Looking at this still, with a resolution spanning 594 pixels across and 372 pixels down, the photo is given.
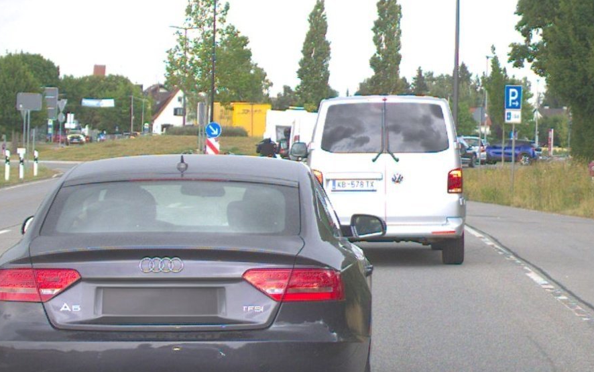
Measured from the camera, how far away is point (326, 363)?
9.77m

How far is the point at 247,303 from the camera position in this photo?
987cm

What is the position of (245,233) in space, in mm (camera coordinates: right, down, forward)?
(-228, 208, 10152)

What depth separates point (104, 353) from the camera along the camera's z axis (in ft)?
32.0

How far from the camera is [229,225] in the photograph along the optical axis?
10.2 m

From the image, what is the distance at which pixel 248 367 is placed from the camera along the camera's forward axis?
9712 mm

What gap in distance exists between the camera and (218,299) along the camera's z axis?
32.6ft

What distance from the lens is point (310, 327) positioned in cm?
980

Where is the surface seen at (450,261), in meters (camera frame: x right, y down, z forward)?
(1.84, 0.90, 27.51)

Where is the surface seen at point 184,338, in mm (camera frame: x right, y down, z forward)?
(-469, 627, 9602)

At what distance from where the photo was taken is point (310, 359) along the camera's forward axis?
9.78 meters

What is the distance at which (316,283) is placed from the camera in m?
9.88
